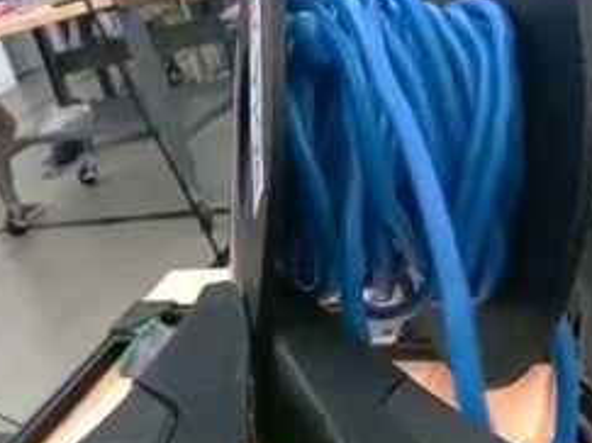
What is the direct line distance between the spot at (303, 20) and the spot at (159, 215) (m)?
3.219 metres.

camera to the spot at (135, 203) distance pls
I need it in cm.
349.6 centimetres.

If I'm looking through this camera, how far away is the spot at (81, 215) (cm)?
352.0 centimetres.

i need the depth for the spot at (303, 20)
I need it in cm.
10.8 centimetres.

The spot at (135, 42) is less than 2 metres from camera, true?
No.

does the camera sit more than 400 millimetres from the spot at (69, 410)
Yes.

